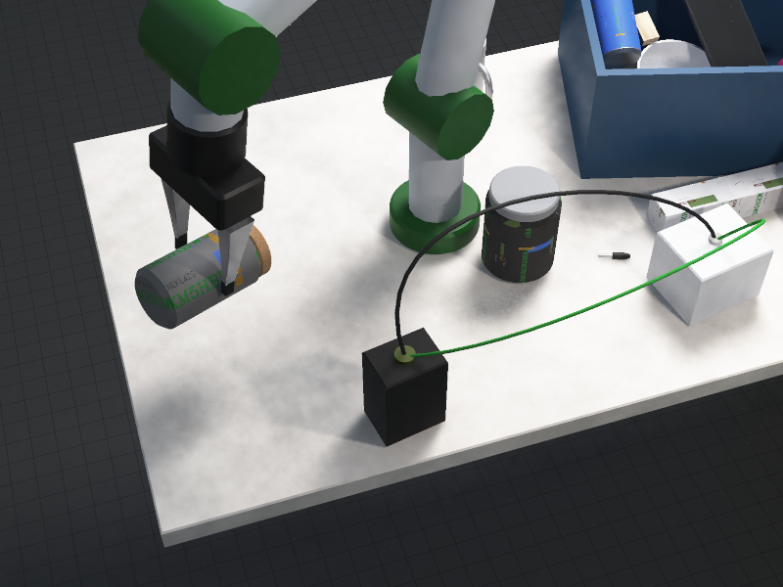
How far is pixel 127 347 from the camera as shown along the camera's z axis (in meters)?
1.398

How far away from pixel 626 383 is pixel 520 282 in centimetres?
18.1

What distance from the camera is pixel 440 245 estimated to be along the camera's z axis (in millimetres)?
1472

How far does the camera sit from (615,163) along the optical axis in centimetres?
155.6

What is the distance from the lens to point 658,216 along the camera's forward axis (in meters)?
1.497

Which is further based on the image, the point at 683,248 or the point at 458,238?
the point at 458,238

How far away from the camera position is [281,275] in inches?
57.84

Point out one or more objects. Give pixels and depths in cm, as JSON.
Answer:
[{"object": "jar", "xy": [522, 225], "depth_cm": 138.0}]

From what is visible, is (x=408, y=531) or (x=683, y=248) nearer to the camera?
(x=683, y=248)

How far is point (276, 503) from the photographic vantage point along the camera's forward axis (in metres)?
1.267

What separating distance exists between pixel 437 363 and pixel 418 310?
19.4cm

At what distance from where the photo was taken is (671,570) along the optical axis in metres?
2.032

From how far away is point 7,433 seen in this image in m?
2.216

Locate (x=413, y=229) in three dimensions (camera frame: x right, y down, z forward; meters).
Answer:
(0.027, -0.077, 1.469)

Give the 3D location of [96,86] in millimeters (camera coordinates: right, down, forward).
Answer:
(-691, -485, 2848)

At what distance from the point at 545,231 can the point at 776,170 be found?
344 millimetres

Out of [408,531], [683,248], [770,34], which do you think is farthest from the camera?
[408,531]
